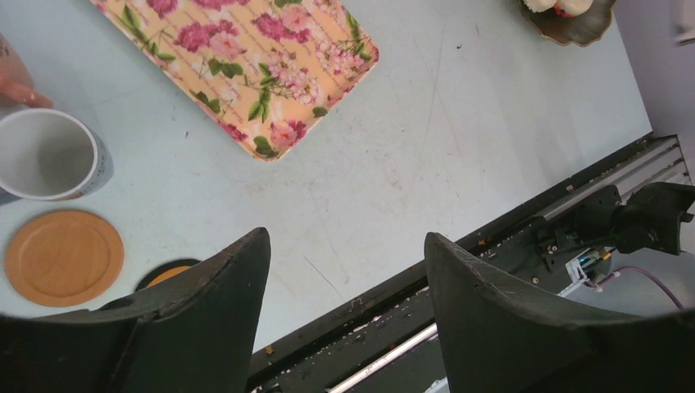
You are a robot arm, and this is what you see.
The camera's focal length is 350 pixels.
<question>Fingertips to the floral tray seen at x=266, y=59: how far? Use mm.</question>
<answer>About 326 mm.</answer>
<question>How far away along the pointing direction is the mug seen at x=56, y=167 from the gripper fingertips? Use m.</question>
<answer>About 0.146 m.</answer>
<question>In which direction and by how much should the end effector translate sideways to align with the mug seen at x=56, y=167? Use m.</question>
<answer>Left by 0.268 m.</answer>
